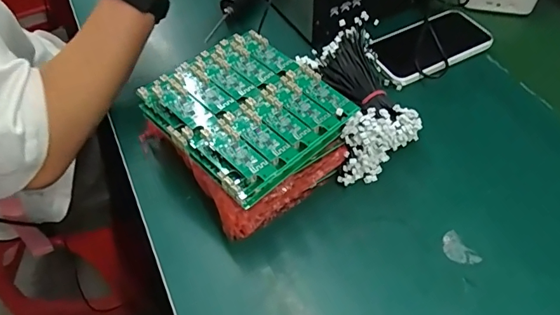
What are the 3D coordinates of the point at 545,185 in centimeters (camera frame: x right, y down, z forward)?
(25.0, 2.6, 42.2)

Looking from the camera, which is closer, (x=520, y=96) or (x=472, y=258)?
(x=472, y=258)

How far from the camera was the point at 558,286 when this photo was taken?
36.1 centimetres

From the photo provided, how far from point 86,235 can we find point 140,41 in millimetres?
470

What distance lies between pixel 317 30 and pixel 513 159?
0.263 metres

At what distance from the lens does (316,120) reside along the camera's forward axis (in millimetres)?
379

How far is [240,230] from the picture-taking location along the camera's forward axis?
0.388 m

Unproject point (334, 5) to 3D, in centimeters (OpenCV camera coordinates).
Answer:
(6.4, -17.9, 52.7)

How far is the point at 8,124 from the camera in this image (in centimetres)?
39.3

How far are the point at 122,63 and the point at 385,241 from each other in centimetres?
31.9

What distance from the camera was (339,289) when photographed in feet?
1.236

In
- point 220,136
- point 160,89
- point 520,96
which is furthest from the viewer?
point 520,96

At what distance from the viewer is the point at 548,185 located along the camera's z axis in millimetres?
422

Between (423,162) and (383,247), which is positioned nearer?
(383,247)

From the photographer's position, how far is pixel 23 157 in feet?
1.354

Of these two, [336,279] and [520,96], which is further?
[520,96]

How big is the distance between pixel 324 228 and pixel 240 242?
0.257 feet

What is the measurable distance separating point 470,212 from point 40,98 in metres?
0.403

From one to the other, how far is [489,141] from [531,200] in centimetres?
7.2

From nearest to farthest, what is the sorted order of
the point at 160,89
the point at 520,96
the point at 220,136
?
the point at 220,136
the point at 160,89
the point at 520,96

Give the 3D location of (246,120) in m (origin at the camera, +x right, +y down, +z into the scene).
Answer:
(-0.028, -0.031, 0.375)

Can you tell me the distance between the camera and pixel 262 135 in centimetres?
36.9

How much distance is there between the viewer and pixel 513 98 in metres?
0.504
